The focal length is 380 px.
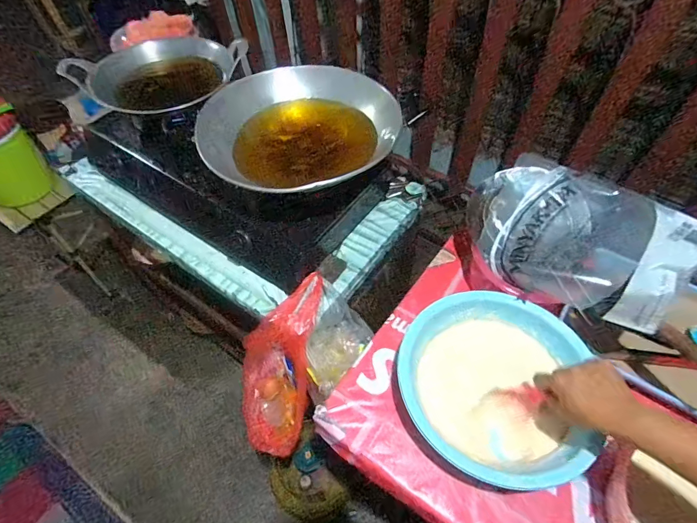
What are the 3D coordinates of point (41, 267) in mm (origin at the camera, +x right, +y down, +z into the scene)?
(-1124, 23, 1373)

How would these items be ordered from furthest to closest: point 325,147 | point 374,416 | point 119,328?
point 119,328 → point 325,147 → point 374,416

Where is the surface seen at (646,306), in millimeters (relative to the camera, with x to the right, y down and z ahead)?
(395, 61, 509)

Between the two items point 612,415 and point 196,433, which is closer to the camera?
point 612,415

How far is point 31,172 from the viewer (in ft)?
3.973

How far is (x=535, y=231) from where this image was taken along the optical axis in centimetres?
64.0

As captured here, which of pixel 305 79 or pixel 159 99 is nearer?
pixel 305 79

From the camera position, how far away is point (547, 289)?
637 mm

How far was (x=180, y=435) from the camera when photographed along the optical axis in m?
1.375

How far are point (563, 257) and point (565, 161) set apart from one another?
0.706 meters

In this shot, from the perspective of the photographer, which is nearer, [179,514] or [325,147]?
[325,147]

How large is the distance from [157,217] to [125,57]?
380 millimetres

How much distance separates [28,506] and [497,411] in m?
1.431

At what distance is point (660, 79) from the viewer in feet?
2.619

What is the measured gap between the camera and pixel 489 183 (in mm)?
742

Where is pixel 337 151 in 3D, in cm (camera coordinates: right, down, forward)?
(-2.3, -22.9, 80.6)

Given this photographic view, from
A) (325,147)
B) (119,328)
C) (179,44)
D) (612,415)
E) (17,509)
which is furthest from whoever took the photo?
(119,328)

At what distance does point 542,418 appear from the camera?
0.548m

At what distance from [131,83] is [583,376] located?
1078 millimetres

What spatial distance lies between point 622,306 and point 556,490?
28.2cm

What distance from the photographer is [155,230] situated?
86.9cm

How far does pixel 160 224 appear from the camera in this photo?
0.864 metres

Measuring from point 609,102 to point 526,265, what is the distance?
0.618 metres
